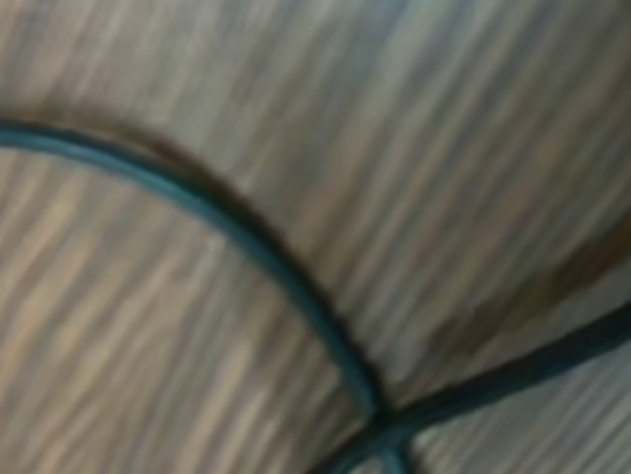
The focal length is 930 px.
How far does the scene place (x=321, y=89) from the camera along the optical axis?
136 millimetres

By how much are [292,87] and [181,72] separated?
17 millimetres

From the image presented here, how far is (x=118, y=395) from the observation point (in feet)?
0.55

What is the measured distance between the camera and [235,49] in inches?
5.44

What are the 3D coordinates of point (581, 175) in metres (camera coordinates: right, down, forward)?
(0.038, -0.009, 0.127)

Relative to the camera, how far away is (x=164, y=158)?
0.15m

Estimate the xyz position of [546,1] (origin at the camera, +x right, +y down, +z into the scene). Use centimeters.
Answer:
(3.1, -3.1, 12.0)

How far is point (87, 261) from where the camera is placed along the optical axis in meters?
0.16

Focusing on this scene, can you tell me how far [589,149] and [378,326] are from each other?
4.4 centimetres

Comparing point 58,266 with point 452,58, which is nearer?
point 452,58

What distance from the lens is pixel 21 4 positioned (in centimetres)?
14.7

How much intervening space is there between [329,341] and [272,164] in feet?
0.10

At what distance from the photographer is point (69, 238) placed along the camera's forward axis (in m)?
0.16

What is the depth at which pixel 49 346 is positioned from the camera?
0.558ft

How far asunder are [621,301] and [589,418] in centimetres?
2.1

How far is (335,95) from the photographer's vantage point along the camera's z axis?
13.5 cm

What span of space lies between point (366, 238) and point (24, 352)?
0.07 metres

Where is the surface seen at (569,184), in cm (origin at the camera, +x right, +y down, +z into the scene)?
(3.6, -0.8, 12.8)

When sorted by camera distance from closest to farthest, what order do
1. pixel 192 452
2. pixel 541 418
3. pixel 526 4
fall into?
pixel 526 4 → pixel 541 418 → pixel 192 452

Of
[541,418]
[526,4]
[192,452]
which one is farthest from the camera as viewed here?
[192,452]

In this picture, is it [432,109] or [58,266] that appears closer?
[432,109]

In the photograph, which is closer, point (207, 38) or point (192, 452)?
point (207, 38)
